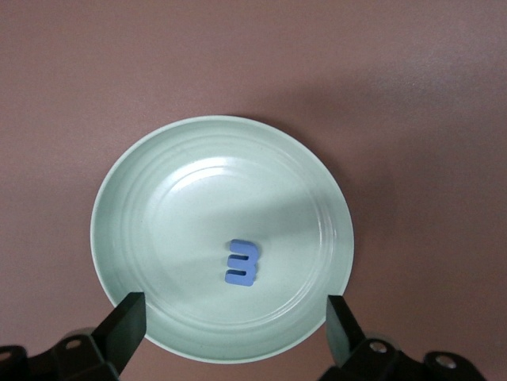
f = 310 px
| tool tip to the round pale mint-green plate near x=142, y=199 | 5.1 inches |
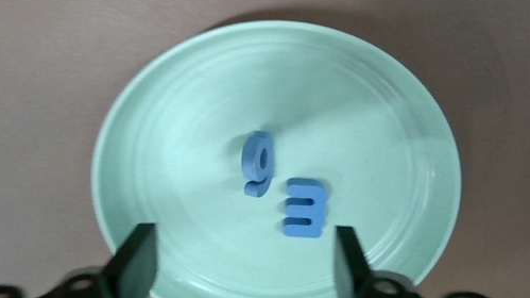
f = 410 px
| tool tip to the rounded light blue letter near x=258, y=163 | 2.5 inches |
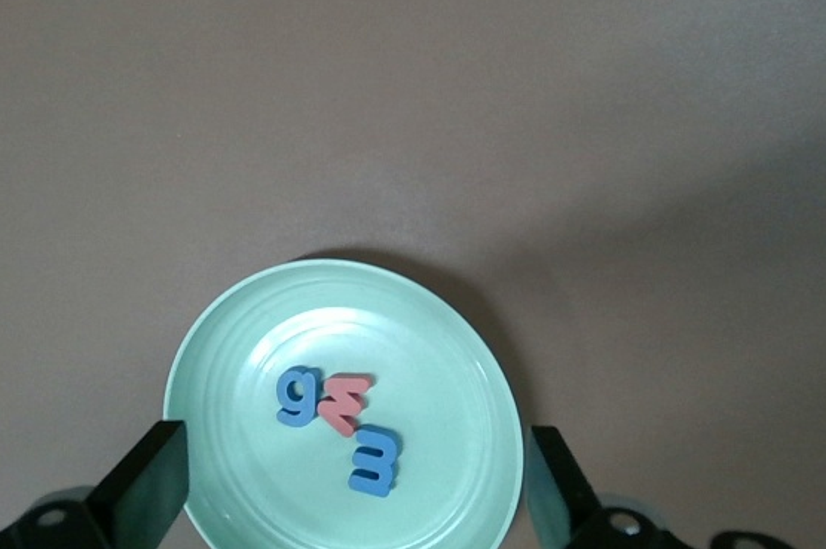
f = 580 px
| tool tip to the green plate near x=436, y=512 | 7.2 inches |
